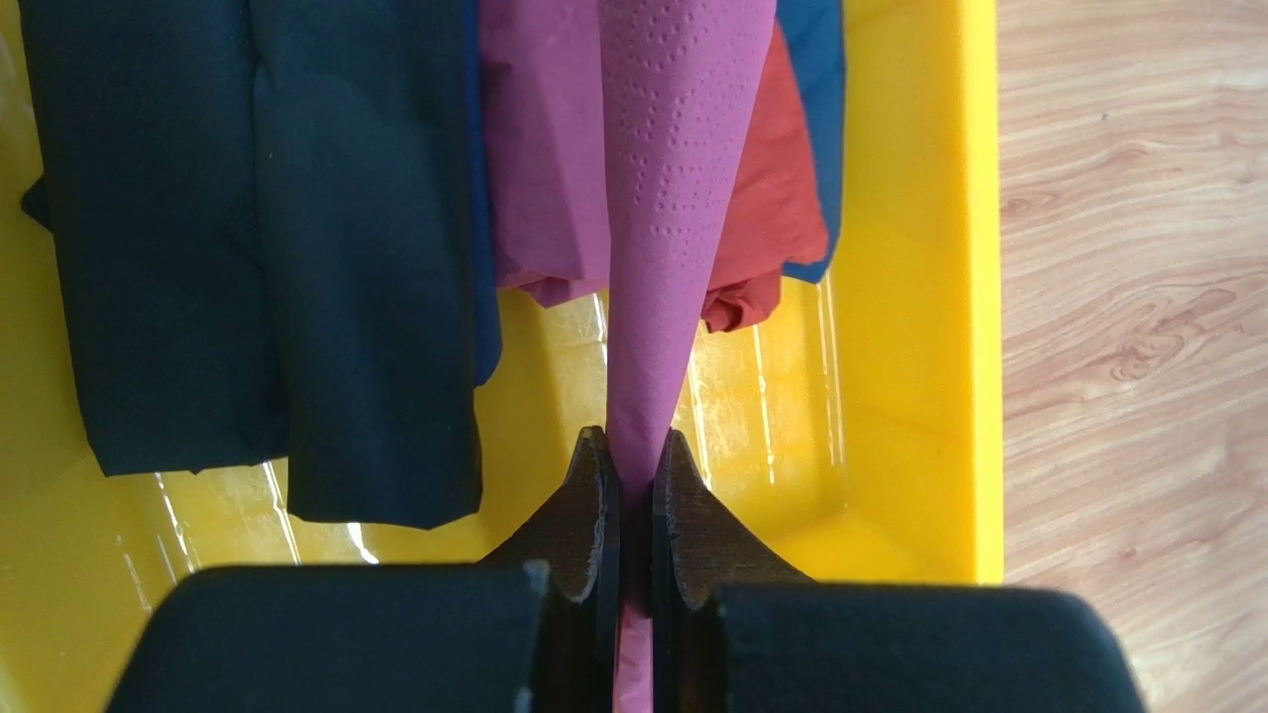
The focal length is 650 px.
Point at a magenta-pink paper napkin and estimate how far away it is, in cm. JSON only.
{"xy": [685, 48], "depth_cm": 7.7}
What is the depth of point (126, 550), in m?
0.165
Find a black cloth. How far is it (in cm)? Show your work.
Pixel: (139, 65)
Opposite edges: (55, 241), (252, 217)
Size in pixels = sqrt((252 - 55)^2 + (241 - 217)^2) = 198 px
Physical size: about 4.2 cm
Distance from the camera = focal length * physical size / size in pixels = 650 * 4.2 / 198 = 13.8 cm
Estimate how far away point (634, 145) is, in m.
0.084
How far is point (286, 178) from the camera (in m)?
0.143
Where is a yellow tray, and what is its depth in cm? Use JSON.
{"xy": [838, 407], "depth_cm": 23.7}
